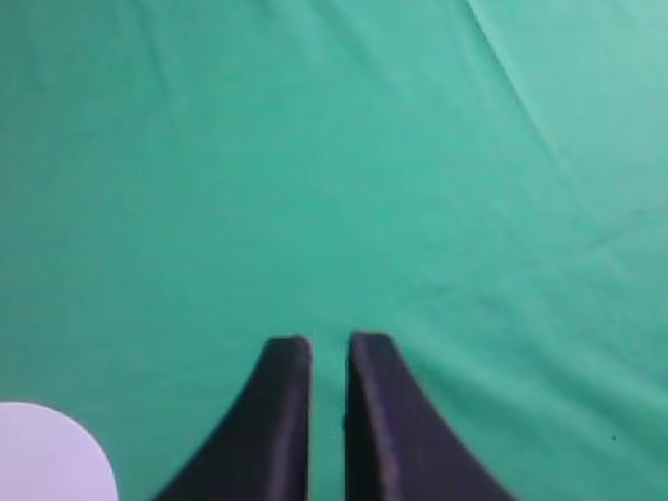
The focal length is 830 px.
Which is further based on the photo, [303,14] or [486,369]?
[303,14]

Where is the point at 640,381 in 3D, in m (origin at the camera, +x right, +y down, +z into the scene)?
(0.169, 0.071, 0.473)

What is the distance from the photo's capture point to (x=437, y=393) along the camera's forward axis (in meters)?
0.466

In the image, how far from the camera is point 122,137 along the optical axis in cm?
52.7

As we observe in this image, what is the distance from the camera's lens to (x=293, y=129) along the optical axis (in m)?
0.533

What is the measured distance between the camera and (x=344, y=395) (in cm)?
46.5

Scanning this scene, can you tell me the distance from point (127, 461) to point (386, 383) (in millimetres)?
376

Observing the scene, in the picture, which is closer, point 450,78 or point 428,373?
point 428,373

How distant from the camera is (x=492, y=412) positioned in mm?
463

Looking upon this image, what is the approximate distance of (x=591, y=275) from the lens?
498 millimetres

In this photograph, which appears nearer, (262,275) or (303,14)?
(262,275)

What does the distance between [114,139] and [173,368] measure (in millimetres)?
156

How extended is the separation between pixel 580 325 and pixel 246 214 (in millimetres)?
206

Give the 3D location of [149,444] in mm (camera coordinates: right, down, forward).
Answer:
(-98, 102, 451)

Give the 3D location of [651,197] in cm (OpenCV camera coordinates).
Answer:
(19.6, -3.3, 52.0)

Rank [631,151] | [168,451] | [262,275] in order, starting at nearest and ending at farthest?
1. [168,451]
2. [262,275]
3. [631,151]

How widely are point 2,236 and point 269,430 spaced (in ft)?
1.475

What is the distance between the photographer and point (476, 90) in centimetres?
55.0

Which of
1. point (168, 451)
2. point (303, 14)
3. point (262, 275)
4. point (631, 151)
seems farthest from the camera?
point (303, 14)

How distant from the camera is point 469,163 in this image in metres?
0.526

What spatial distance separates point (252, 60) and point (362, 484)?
48.7 cm

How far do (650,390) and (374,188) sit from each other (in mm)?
192

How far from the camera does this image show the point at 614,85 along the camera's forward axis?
1.820 feet
